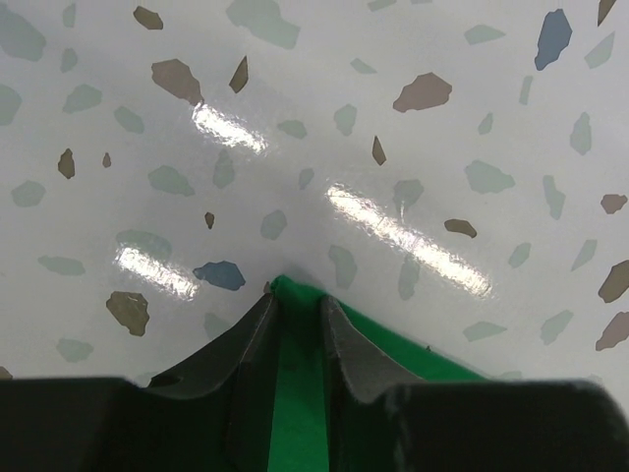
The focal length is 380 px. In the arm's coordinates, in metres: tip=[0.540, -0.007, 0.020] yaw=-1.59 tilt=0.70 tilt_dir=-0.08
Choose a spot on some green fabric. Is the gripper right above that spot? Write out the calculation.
Green fabric: at (298, 440)
Spot straight below the gripper: (299, 299)
Gap right in the image ≈ -0.001 m
Gap up in the image ≈ -0.061 m
Image right, in the arm's axes = (cos(yaw), sin(yaw)) = (cos(-1.59), sin(-1.59)) = (-0.019, -1.000)
Image up, in the arm's axes = (-sin(yaw), cos(yaw)) = (1.000, -0.019)
Move = gap right * image right + gap up * image up = -0.001 * (-0.019, -1.000) + (-0.061) * (1.000, -0.019) = (-0.061, 0.002) m
Target = tip + move = (0.540, -0.007) + (-0.061, 0.002) = (0.479, -0.005) m
Length of the move = sqrt((-0.061)^2 + 0.002^2) = 0.061 m
Lined up (within 0.02 m)? 0.061 >= 0.02, so no
